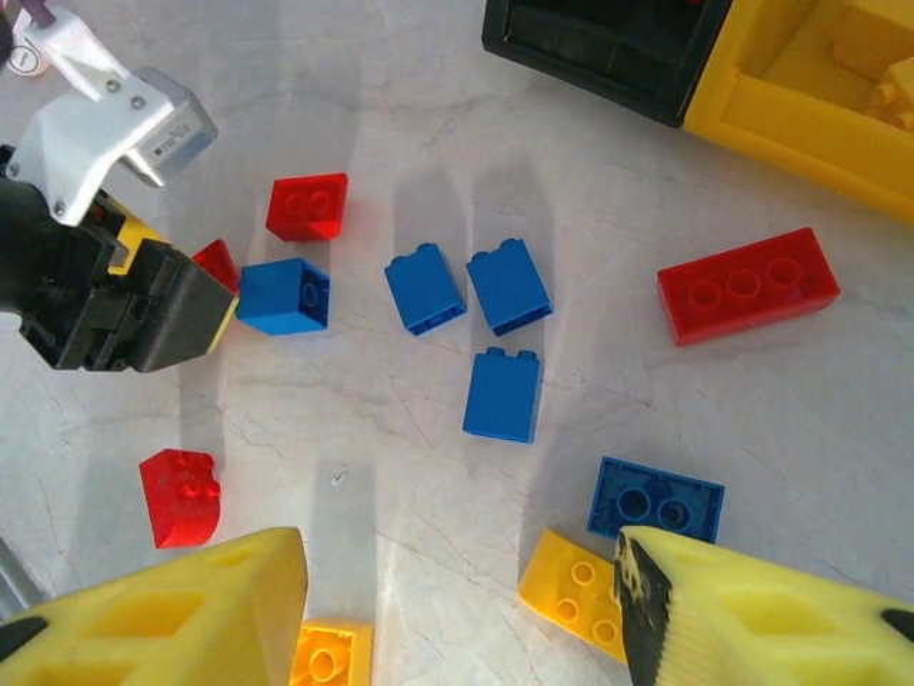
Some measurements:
How wide do my fingers need to spread to hold the red lego @ <773, 279>? A rough figure will do. Tell me briefly.
Answer:
Maybe 3 cm.
Based on this photo, what's the distance between the yellow brick @ <566, 585> and the red lego @ <773, 279>? A rough figure will do. Tell me briefly.
Answer:
15 cm or so.
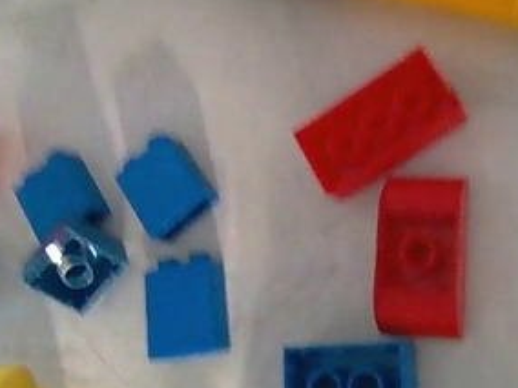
Based on this photo, what's the distance between the red lego @ <405, 108> and the blue brick @ <349, 387>? A rough figure will do. Tell me briefly.
Answer:
11 cm or so.
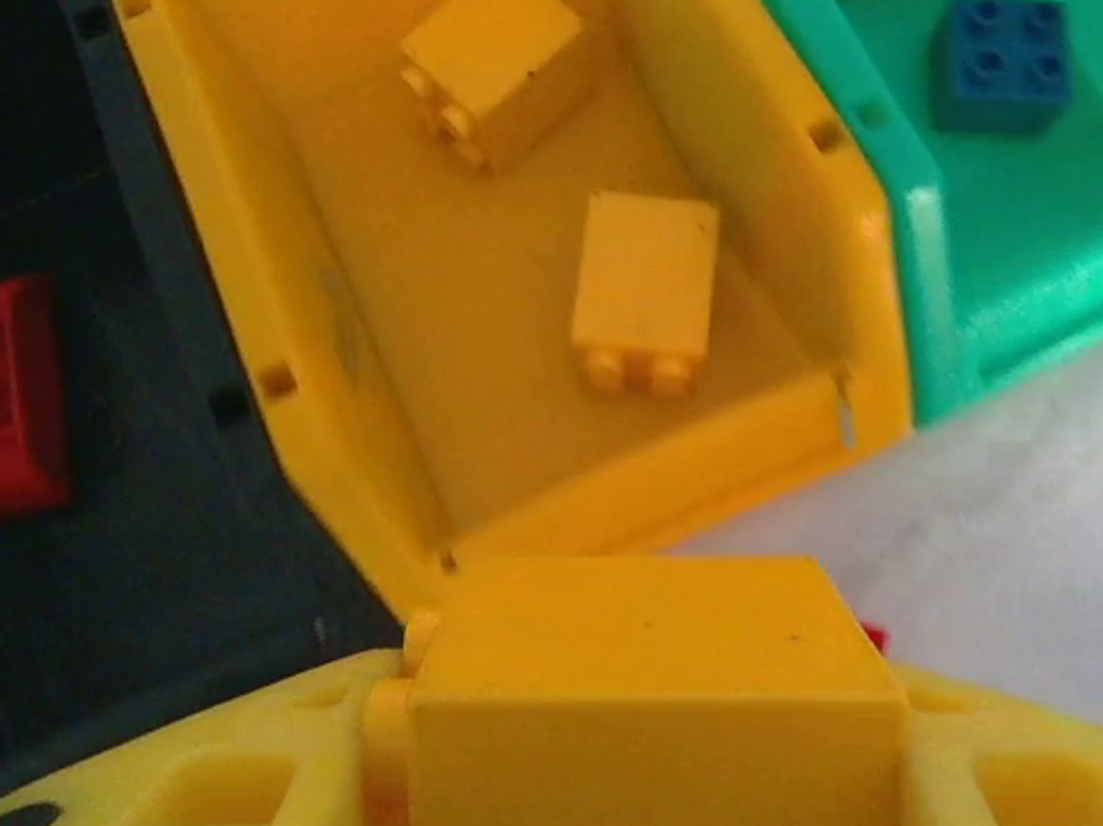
Based on this photo, what's the distance between the blue brick @ <998, 53> and the yellow bin @ <397, 278>? A rough figure will do. Tell me briefly.
Answer:
17 cm or so.
